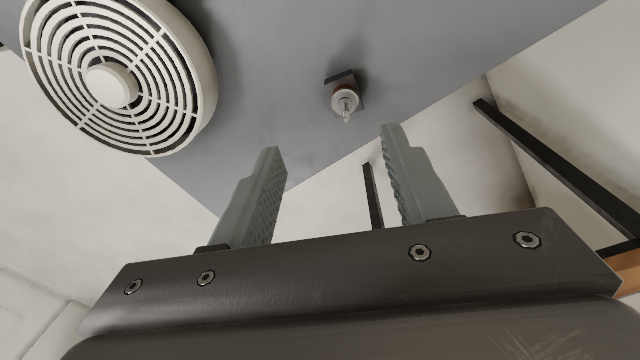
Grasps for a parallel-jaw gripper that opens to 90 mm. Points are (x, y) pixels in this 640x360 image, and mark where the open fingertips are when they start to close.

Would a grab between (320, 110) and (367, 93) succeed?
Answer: Yes

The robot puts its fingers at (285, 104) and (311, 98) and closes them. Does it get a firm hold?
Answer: No

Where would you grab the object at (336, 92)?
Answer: [[322, 110], [367, 98]]

